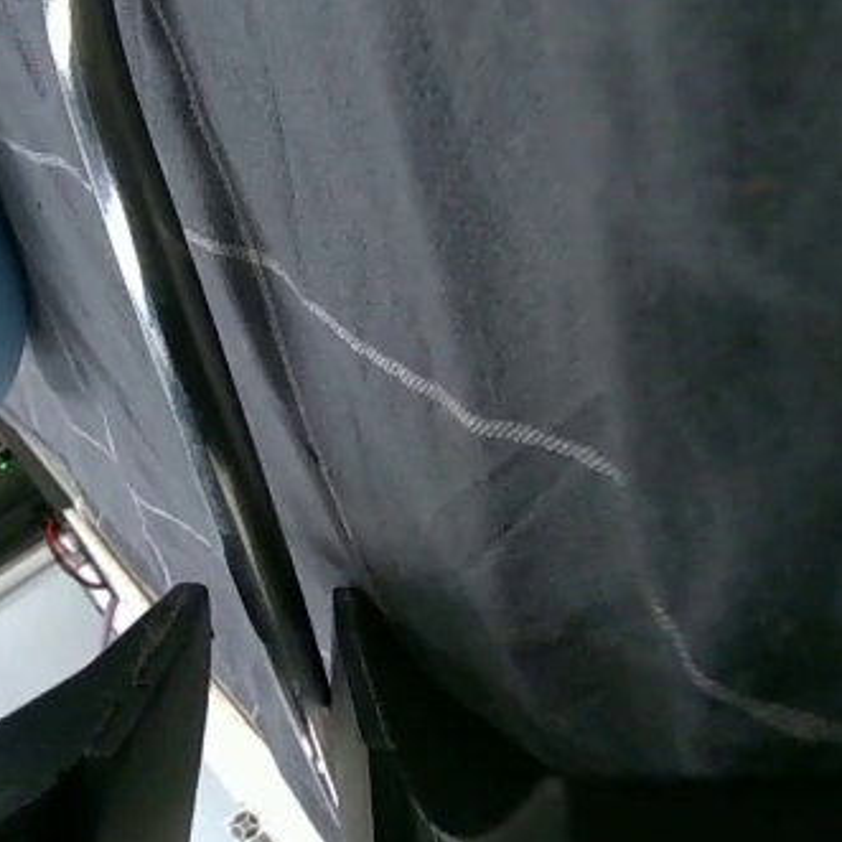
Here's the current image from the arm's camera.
**Question:** Is the metal rail right of the gripper or left of it?
**Answer:** Left

